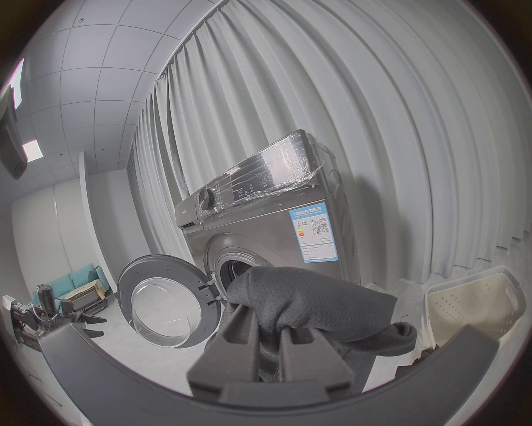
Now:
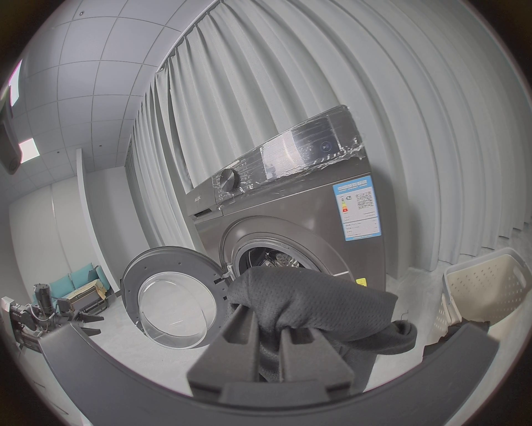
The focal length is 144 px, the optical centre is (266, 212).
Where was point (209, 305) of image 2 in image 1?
[194, 309]
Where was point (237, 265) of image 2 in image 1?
[218, 274]
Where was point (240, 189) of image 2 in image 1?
[215, 208]
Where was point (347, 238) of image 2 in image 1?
[306, 260]
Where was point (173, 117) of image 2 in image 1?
[172, 125]
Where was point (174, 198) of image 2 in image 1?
[172, 204]
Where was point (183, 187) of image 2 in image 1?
[180, 194]
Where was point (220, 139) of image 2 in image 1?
[215, 148]
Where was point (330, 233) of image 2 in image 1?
[290, 254]
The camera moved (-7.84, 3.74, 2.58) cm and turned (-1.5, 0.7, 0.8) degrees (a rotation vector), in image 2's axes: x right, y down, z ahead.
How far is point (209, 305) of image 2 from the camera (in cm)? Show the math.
Match in image 1: (194, 309)
Lens distortion: too large to triangulate
Depth by eye ~ 45.5 cm
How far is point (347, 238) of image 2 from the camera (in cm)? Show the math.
Match in image 1: (306, 260)
Lens distortion: too large to triangulate
Depth by eye ~ 25.1 cm
